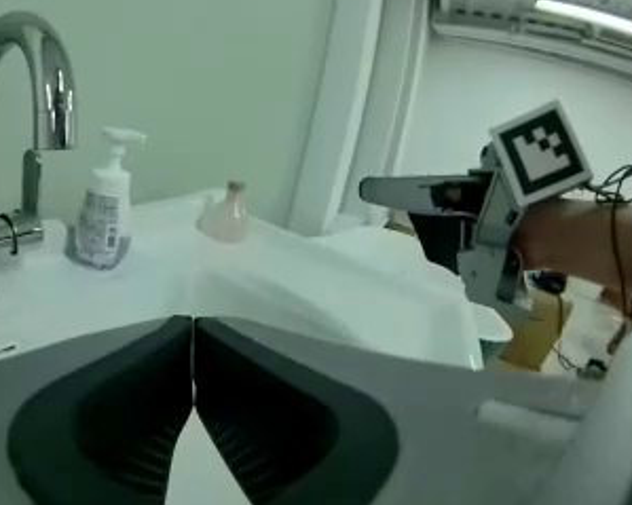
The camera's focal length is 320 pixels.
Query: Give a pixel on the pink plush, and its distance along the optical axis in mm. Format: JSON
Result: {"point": null, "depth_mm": null}
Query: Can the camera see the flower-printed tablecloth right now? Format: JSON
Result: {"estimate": false}
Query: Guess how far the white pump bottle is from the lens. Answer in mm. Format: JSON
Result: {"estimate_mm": 294}
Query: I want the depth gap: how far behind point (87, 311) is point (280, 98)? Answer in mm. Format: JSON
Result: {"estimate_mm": 747}
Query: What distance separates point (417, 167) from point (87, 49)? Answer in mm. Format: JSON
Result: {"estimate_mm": 4484}
